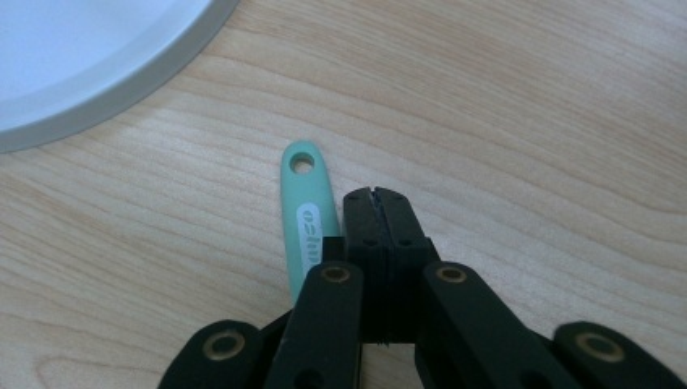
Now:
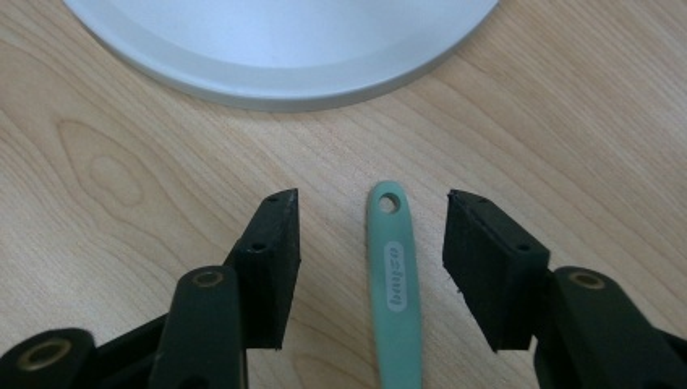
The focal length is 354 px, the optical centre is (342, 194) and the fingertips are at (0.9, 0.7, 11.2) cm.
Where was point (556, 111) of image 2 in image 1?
[345, 44]
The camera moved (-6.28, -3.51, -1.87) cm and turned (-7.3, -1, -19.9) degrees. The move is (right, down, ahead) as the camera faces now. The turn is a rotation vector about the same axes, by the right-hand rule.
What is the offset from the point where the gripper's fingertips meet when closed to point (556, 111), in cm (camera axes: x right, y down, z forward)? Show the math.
In image 1: (345, 44)
Lens distortion: small
Without the rotation = (345, 44) rotated by (7.3, 1, 19.9) degrees = (414, 0)
Shift in x = 414 − 556 = -142 px
Pixels from centre = 414 − 342 = 72 px
Depth = (focal length × move right − pixels from centre × move ahead) ÷ shift = (354 × (-6.28) − 72 × (-1.87)) ÷ (-142) = (-2223.12 − (-134.64)) ÷ (-142) = -2088.48 ÷ (-142) = 14.7 cm
Right of the camera = (x − centre x) × depth ÷ focal length = (556 − 342) × 14.7 ÷ 354 = 8.9 cm
Down from the camera = (y − centre y) × depth ÷ focal length = (111 − 194) × 14.7 ÷ 354 = -3.4 cm
From the fingertips = (right, down, depth) − fingertips = (8.9, -3.4, 14.7) − (0.9, 0.7, 11.2) = (8.0, -4.1, 3.5) cm
Between the fingers? no
